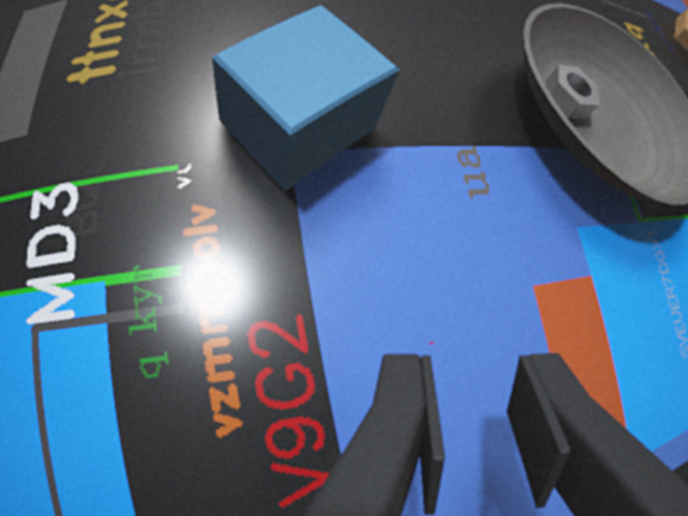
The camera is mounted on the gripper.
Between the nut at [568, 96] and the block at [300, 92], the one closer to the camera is the block.
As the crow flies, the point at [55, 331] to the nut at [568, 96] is 244 millimetres.
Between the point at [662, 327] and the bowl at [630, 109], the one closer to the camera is the point at [662, 327].
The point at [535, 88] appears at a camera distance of 171 millimetres.
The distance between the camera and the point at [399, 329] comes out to 151 millimetres.
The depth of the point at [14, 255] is 135 millimetres.
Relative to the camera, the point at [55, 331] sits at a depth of 130 millimetres.
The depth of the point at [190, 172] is 158 millimetres.
